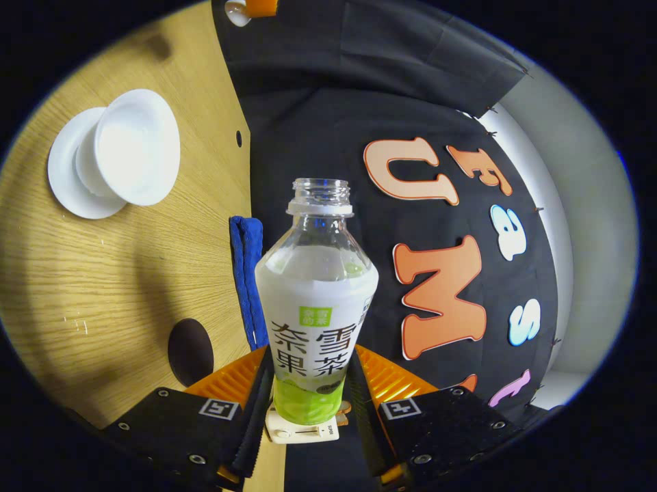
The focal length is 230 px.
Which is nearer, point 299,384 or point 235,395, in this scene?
point 235,395

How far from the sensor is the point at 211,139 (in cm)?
35.2

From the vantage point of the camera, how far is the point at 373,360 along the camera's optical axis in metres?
0.11

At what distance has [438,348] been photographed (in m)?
0.50

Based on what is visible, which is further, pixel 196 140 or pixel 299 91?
pixel 299 91

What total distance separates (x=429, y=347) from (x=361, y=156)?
68.4 centimetres

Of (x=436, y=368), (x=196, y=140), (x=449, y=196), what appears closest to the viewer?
(x=196, y=140)

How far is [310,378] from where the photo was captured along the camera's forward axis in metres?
0.10

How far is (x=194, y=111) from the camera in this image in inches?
10.48

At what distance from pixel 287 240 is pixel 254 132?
749 mm

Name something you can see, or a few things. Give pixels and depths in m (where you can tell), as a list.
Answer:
- teacup [132, 147]
- water bottle [317, 301]
- blue towel [247, 273]
- coaster [190, 350]: 0.157 m

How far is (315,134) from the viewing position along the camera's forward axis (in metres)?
0.66

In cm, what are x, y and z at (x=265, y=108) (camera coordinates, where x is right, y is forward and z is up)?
(-23.0, 67.1, 61.7)

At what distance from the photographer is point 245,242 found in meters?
0.38

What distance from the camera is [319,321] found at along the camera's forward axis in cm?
8.4

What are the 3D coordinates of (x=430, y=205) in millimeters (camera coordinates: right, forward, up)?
(323, 626, 145)

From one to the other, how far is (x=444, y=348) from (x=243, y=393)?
24.72 inches

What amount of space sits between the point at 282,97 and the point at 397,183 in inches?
24.40
